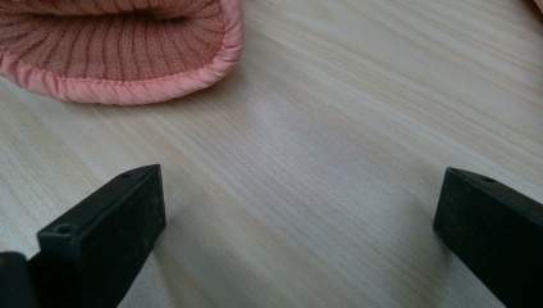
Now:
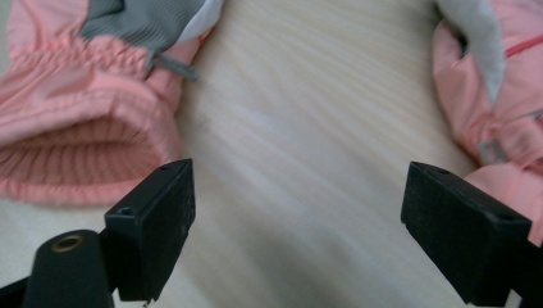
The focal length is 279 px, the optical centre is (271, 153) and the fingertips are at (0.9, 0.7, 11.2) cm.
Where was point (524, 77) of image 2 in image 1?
out of view
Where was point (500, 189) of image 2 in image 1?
out of view
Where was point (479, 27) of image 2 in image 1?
out of view
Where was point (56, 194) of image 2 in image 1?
[99, 91]
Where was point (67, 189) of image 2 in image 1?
[110, 85]
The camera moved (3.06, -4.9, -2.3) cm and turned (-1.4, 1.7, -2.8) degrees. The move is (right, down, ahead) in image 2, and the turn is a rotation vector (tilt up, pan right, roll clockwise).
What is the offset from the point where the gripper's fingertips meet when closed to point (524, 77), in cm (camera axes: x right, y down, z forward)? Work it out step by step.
In image 1: out of view, so can't triangulate
Depth by eye ≈ 13.1 cm
Right of the camera = (x − centre x) × depth / focal length = (524 − 271) × 13.1 / 279 = 11.9 cm
Down from the camera = (y − centre y) × depth / focal length = (77 − 153) × 13.1 / 279 = -3.6 cm
Offset = (right, down, depth) − fingertips = (11.9, -3.6, 13.1) − (0.9, 0.7, 11.2) = (11.0, -4.3, 1.9) cm
Would closing now pinch that exact spot? no
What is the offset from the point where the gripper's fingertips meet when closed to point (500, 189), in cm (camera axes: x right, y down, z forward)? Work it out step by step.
In image 1: out of view, so can't triangulate
Depth by eye ≈ 12.8 cm
Right of the camera = (x − centre x) × depth / focal length = (500 − 271) × 12.8 / 279 = 10.5 cm
Down from the camera = (y − centre y) × depth / focal length = (189 − 153) × 12.8 / 279 = 1.7 cm
Offset = (right, down, depth) − fingertips = (10.5, 1.7, 12.8) − (0.9, 0.7, 11.2) = (9.6, 1.0, 1.6) cm
Would closing now pinch that exact spot? no
